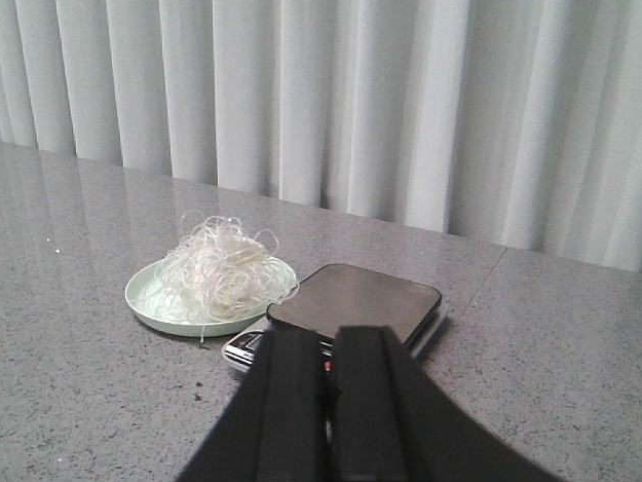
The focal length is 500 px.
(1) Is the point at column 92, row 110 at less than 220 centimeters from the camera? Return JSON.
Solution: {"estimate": true}
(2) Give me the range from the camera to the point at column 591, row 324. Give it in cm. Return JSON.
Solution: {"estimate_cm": 54.9}
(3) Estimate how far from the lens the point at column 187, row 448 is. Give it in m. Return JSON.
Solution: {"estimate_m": 0.368}
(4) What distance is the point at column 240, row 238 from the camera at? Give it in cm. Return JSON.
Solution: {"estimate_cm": 55.6}
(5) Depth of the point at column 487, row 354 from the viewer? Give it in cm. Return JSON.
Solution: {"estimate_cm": 48.9}
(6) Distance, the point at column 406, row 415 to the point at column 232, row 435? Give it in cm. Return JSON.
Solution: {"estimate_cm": 2.6}
